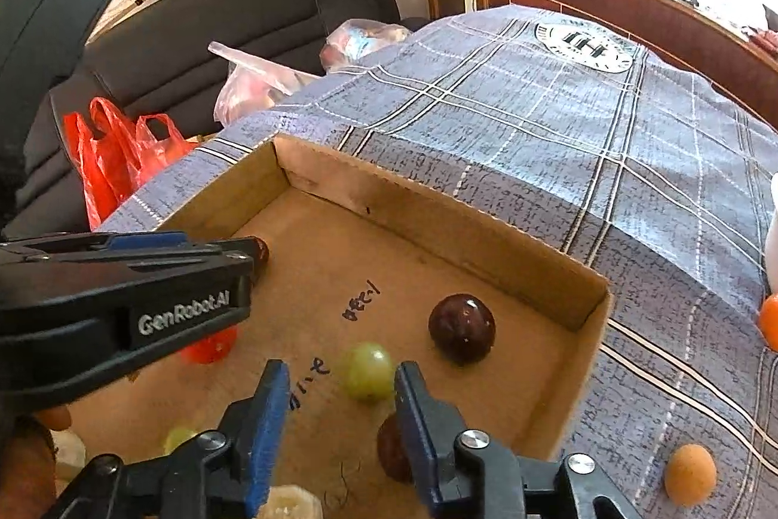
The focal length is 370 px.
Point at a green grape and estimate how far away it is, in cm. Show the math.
Location: (365, 372)
Edge pixels: (365, 402), (371, 342)
Apparent size = √((371 - 365)² + (402 - 342)²) = 60 px
Physical size ≈ 2.5 cm
Distance from the camera = focal length × physical size / apparent size = 370 × 2.5 / 60 = 15.4 cm
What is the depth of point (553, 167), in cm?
20.6
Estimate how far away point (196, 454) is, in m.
0.07
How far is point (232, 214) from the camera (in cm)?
21.7
